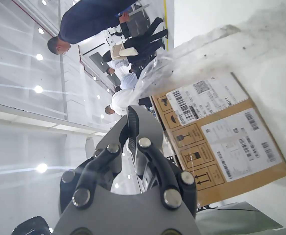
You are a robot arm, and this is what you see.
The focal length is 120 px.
[request] Okay, how far behind pixel (10,224) does pixel (40,186) sit (metres)?
[reply] 0.8
[request] I'd like the distance from the camera to the box at pixel (194,150). Report lengths in metres.
[reply] 0.2
[request] Which has the lower depth value, pixel (30,195) or pixel (163,104)?
[reply] pixel (163,104)
[request] Estimate the true distance between pixel (10,224) and pixel (195,148). Report lengths in metres.
[reply] 4.1
[request] How far into the scene is pixel (17,49), counting from the camera (metres)?
[reply] 3.0
[request] Compute the depth of pixel (16,97) in camera coordinates. Report lengths in metres.
[reply] 2.8
[request] Find the distance between pixel (195,148) and the camera. Report lengths in metres.
[reply] 0.2
[request] Compute the norm of the vector from the box at pixel (194,150) to pixel (30,195). Report lengths in metres.
[reply] 4.2
